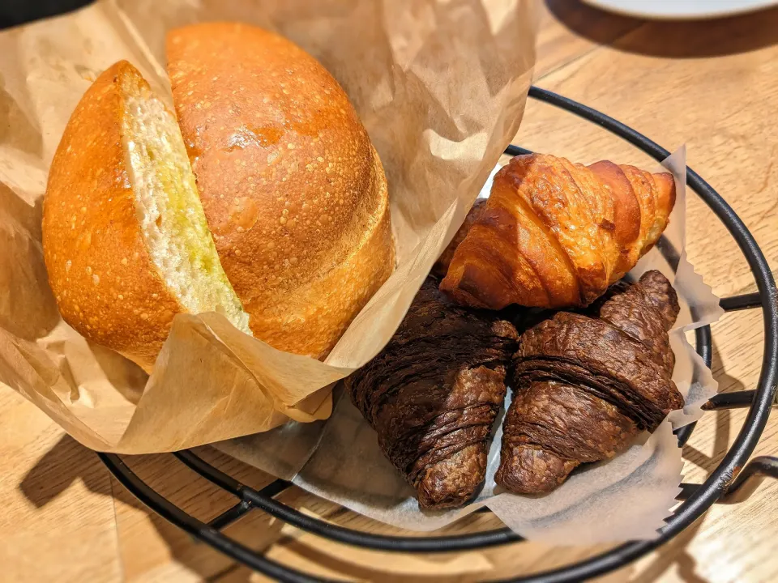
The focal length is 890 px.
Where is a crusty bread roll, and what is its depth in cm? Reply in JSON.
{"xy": [281, 180], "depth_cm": 28.0}
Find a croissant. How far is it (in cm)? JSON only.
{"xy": [557, 233], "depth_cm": 28.2}
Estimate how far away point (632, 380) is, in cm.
27.1
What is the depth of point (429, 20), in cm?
29.5
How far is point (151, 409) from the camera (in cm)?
24.7
